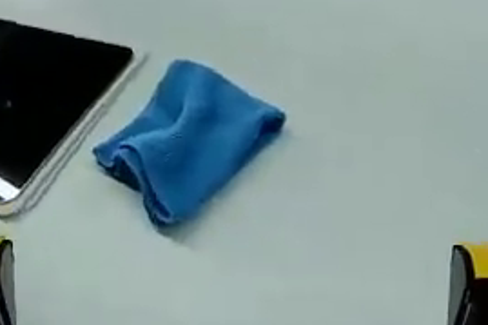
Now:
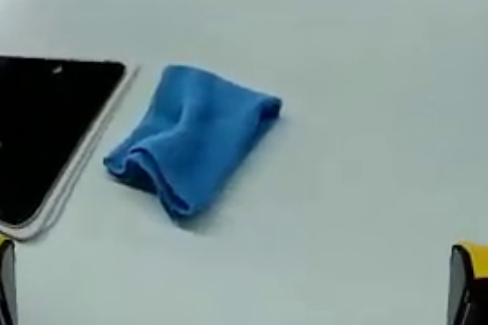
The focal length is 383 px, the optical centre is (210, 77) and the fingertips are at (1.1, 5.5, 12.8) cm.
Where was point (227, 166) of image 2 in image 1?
[217, 179]
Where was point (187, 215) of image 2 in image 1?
[167, 222]
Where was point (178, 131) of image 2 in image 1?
[172, 133]
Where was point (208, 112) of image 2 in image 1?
[209, 116]
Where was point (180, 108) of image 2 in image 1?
[181, 106]
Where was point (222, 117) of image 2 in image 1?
[221, 123]
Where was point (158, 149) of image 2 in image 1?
[148, 149]
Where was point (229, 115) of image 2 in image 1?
[229, 123]
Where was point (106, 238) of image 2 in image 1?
[86, 231]
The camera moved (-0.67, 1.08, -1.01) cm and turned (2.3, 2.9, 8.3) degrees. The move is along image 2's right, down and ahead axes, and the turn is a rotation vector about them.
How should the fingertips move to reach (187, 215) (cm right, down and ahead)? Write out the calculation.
In image 1: (167, 222)
Lens distortion: small
Corrected for the turn = (167, 222) rotated by (-2.3, -2.9, -8.3) degrees = (169, 247)
Disparity in y = 247 − 215 = 32 px
Pixels from centre = 247 − 77 = 170 px
Depth = (focal length × move down − pixels from centre × move ahead) ÷ disparity = (383 × 1.08 − 170 × (-1.01)) ÷ 32 = (413.64 − (-171.7)) ÷ 32 = 585.34 ÷ 32 = 18.3 cm
Right of the camera ≈ -1.2 cm
Down from the camera ≈ 6.9 cm
Offset = (right, down, depth) − fingertips = (-1.2, 6.9, 18.3) − (1.1, 5.5, 12.8) = (-2.3, 1.4, 5.5) cm
Between the fingers? no
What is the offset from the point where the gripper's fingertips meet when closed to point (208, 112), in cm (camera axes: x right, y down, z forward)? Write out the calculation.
In image 1: (209, 116)
Lens distortion: small
Corrected for the turn = (209, 116) rotated by (-2.3, -2.9, -8.3) degrees = (196, 133)
Disparity in y = 133 − 112 = 21 px
Pixels from centre = 133 − 77 = 56 px
Depth = (focal length × move down − pixels from centre × move ahead) ÷ disparity = (383 × 1.08 − 56 × (-1.01)) ÷ 21 = (413.64 − (-56.56)) ÷ 21 = 470.2 ÷ 21 = 22.4 cm
Right of the camera = (x − centre x) × depth ÷ focal length = (208 − 210) × 22.4 ÷ 383 = -0.1 cm
Down from the camera = (y − centre y) × depth ÷ focal length = (112 − 77) × 22.4 ÷ 383 = 2.0 cm
Offset = (right, down, depth) − fingertips = (-0.1, 2.0, 22.4) − (1.1, 5.5, 12.8) = (-1.2, -3.5, 9.6) cm
Between the fingers? no
